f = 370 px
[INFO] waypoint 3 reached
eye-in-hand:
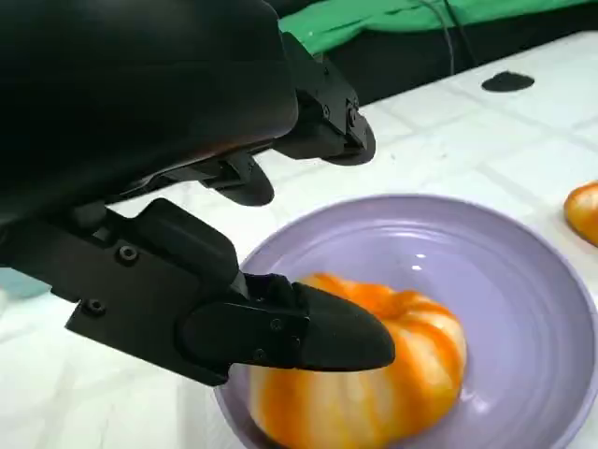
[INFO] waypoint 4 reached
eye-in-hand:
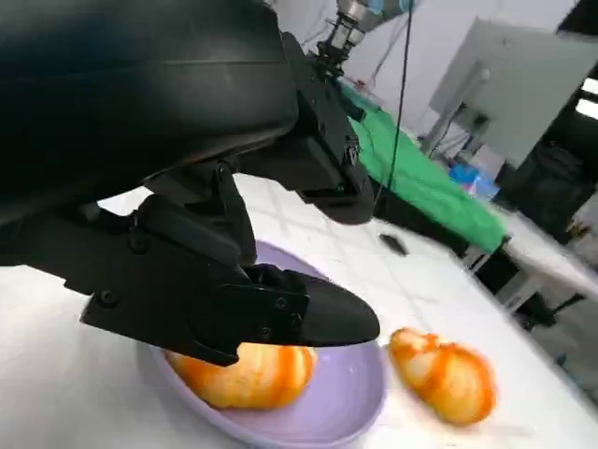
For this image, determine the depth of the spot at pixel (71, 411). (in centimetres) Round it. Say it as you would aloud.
nineteen centimetres

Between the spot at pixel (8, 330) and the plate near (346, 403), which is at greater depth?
the plate near (346, 403)

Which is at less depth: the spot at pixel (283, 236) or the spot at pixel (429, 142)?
the spot at pixel (283, 236)

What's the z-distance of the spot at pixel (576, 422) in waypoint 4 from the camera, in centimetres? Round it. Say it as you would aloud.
forty-four centimetres

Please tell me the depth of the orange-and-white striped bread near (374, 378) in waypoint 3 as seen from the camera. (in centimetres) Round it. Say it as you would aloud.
fifteen centimetres

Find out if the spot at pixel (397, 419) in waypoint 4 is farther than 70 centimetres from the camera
no

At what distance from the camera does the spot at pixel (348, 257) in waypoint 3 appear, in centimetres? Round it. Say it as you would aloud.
twenty-six centimetres

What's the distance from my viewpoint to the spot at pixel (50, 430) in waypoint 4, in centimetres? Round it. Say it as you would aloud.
seventeen centimetres

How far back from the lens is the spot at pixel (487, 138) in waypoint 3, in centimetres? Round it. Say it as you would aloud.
thirty-six centimetres

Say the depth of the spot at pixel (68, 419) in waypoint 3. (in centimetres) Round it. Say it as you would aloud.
twenty-two centimetres

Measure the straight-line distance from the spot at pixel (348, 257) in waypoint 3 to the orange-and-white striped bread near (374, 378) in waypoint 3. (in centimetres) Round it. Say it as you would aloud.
twelve centimetres

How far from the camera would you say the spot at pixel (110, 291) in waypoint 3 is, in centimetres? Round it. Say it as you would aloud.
eight centimetres

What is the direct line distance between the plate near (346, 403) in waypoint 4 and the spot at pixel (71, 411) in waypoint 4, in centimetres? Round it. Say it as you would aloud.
eighteen centimetres

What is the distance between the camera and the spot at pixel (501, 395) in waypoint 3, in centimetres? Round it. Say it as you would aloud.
seventeen centimetres

